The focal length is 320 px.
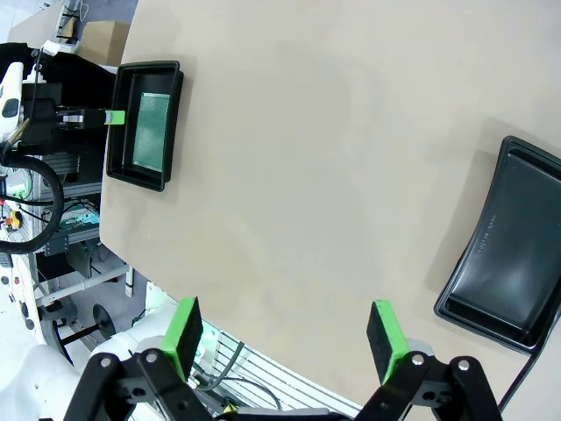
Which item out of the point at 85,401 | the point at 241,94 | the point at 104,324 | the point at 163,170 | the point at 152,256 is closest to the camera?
the point at 85,401

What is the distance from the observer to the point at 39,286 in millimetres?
1436

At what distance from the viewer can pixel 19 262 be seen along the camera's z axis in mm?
1256

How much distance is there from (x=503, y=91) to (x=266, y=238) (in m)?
0.33

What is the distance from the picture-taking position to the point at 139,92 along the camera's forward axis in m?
0.45

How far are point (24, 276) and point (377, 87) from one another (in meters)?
1.79

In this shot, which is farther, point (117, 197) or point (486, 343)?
point (117, 197)

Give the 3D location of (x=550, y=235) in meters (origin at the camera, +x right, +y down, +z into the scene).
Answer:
(0.277, 0.017, 0.238)

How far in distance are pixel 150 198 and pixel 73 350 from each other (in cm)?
322.0

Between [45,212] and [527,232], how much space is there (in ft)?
5.70

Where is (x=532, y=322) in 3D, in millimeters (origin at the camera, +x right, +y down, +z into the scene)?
(278, 115, 253)

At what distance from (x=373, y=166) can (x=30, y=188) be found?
4.784 feet

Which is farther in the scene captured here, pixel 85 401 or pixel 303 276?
pixel 303 276

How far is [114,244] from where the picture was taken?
560mm

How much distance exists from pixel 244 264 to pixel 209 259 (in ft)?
0.20

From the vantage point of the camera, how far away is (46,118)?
327mm

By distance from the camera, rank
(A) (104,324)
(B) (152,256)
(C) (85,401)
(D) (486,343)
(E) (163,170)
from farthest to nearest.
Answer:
(A) (104,324), (B) (152,256), (E) (163,170), (D) (486,343), (C) (85,401)

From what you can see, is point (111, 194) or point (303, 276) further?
point (111, 194)

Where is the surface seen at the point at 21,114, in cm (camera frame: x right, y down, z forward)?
(-34.2, -13.7, 29.3)

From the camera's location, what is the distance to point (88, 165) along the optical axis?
174.1 centimetres

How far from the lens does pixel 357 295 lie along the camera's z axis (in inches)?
13.85

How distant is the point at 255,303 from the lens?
42.1 cm

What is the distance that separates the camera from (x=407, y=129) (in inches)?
11.63
